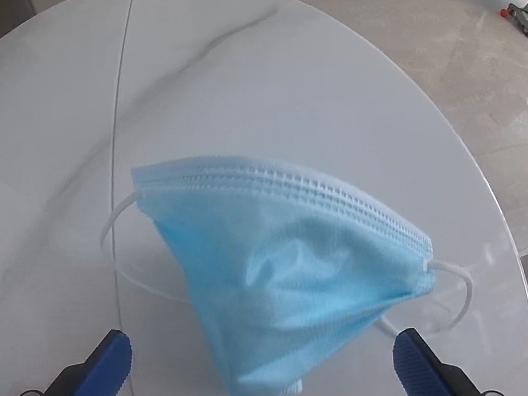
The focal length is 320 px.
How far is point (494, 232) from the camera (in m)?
0.15
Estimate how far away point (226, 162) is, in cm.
8.2
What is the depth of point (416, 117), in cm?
18.6
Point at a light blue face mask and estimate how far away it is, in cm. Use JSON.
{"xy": [292, 260], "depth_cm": 8.2}
